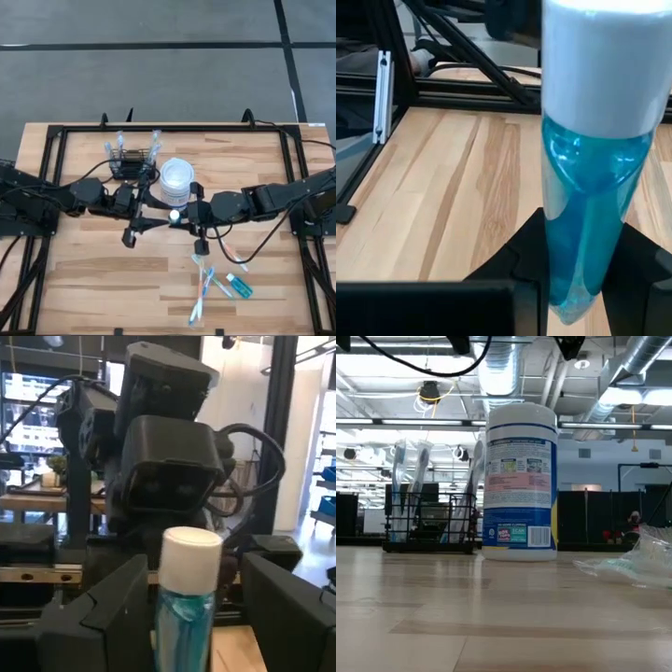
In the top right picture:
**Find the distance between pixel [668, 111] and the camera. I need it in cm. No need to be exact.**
about 54 cm

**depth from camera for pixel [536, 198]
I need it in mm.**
about 428 mm

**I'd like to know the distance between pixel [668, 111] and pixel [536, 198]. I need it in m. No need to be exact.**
about 0.33 m

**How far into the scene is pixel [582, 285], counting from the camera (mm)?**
about 80 mm

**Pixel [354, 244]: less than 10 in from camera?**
nope

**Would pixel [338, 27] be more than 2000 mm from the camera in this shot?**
nope

